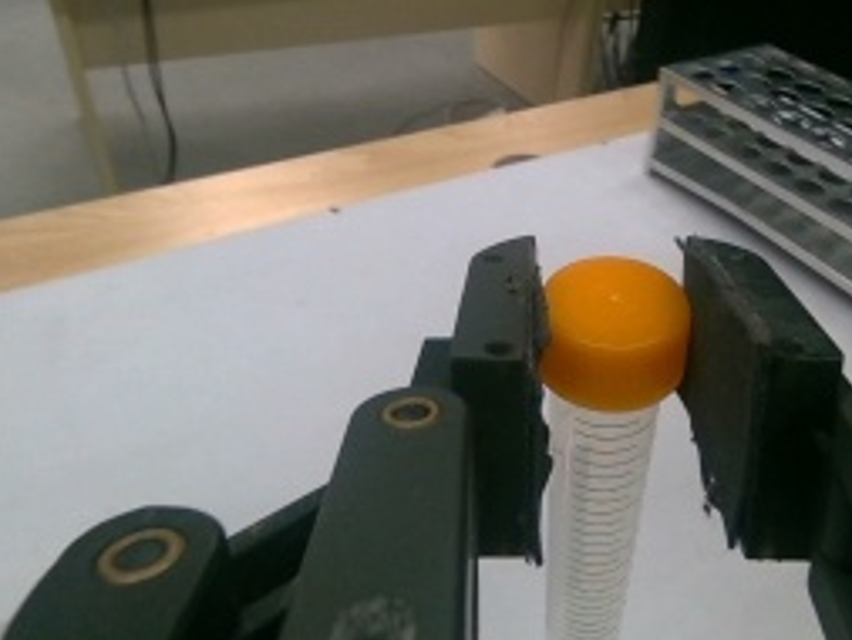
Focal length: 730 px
lens-to-cap at pixel (614, 331) distance	3.6 inches
required jaw opening for the cap at pixel (614, 331)	0.7 inches
